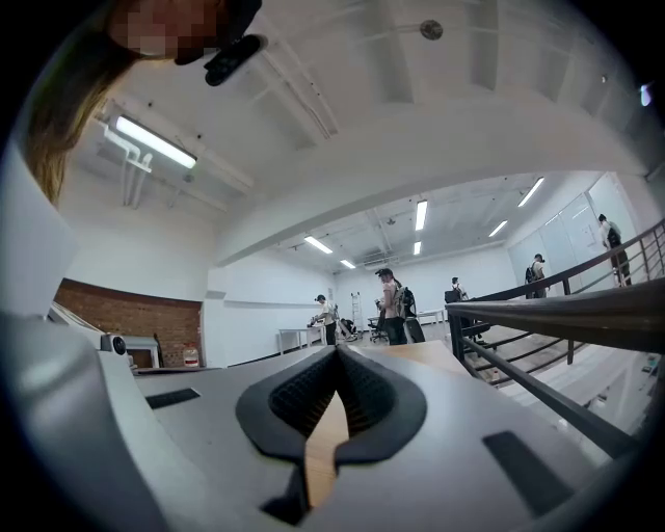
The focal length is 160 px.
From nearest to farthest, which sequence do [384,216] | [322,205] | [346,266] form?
[322,205] < [384,216] < [346,266]

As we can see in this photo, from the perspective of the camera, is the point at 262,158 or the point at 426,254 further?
the point at 426,254

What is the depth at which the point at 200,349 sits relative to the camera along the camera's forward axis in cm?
214.0

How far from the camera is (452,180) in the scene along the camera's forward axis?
1284mm

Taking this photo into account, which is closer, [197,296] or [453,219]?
[197,296]

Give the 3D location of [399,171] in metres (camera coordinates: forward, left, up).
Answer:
(1.433, -0.662, 1.001)

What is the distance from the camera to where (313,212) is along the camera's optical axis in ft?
5.858

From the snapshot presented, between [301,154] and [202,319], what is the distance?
11.006 ft

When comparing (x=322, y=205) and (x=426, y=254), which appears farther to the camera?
(x=426, y=254)

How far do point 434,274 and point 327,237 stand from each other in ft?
13.001

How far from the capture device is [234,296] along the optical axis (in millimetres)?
3015

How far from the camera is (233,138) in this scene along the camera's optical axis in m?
1.703

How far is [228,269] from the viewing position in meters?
2.933

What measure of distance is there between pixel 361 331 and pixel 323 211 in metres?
5.001

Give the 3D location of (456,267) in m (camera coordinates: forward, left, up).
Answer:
(4.747, -4.242, -0.006)

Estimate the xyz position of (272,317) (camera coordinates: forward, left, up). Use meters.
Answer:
(3.899, 1.686, -1.332)

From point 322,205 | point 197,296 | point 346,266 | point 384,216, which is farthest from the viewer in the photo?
point 346,266

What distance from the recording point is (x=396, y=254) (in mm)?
5806

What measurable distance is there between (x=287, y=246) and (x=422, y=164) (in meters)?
3.925

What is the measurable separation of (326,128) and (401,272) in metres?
5.111

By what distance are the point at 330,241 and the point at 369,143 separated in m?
3.549

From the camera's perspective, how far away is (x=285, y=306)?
14.318 feet

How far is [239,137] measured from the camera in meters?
1.724
